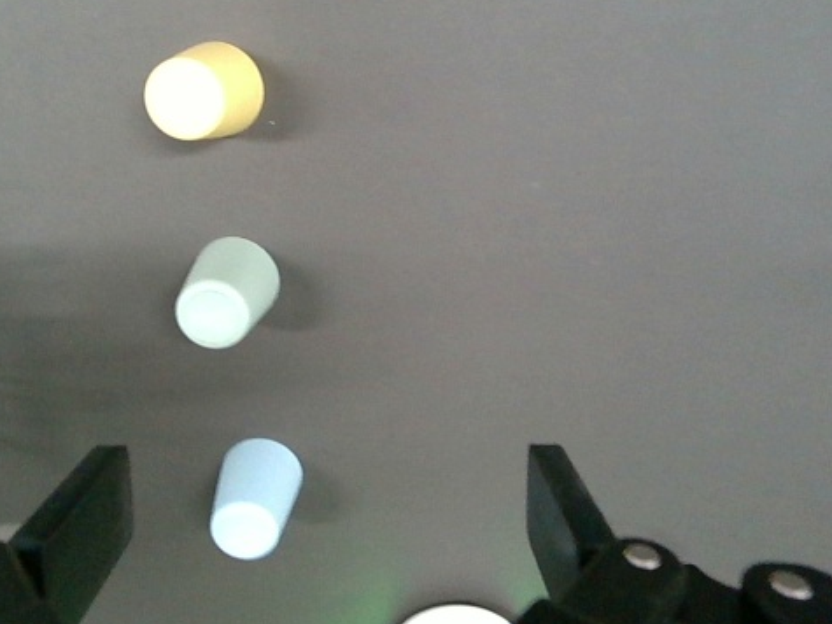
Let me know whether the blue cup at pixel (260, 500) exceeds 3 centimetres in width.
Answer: Yes.
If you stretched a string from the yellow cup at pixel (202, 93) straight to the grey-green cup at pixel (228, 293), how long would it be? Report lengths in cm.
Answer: 14.9 centimetres
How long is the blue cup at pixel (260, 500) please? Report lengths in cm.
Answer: Approximately 10.8 centimetres.
